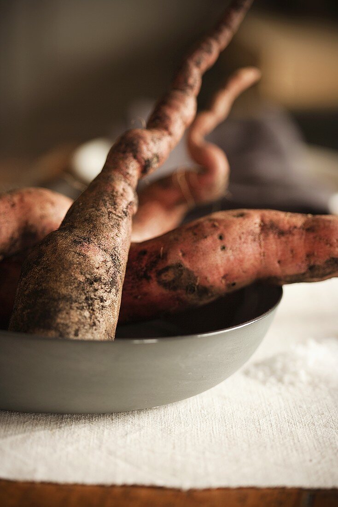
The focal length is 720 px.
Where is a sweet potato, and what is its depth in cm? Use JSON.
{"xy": [192, 182], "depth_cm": 53.1}
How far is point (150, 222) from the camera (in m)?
0.51
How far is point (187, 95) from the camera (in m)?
0.46
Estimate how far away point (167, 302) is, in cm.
43.2
